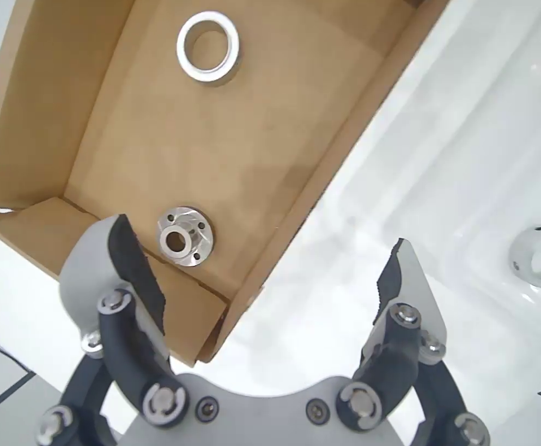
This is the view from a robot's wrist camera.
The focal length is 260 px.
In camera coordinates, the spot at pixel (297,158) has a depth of 22 centimetres.
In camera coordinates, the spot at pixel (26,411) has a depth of 47 centimetres.
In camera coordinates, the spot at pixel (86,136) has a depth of 24 centimetres.
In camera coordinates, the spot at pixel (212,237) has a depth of 23 centimetres.
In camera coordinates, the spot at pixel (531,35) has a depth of 18 centimetres.
